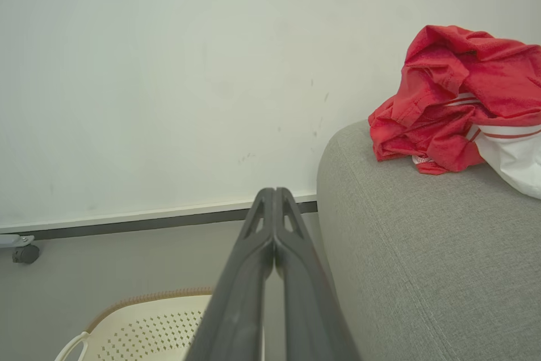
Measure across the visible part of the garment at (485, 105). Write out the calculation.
Physical size ≈ 14.4 cm
Opposite edges: (473, 164), (501, 38)
Size in pixels = √((501 - 473)² + (164 - 38)²) = 129 px
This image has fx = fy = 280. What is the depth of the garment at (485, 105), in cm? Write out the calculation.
Depth = focal length · physical size / size in pixels = 280 · 14.4 / 129 = 31.3 cm
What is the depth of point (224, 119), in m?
0.676
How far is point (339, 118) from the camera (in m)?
0.679
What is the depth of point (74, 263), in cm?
76.8
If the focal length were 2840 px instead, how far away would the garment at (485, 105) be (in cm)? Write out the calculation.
Depth = focal length · physical size / size in pixels = 2840 · 14.4 / 129 = 317.0 cm
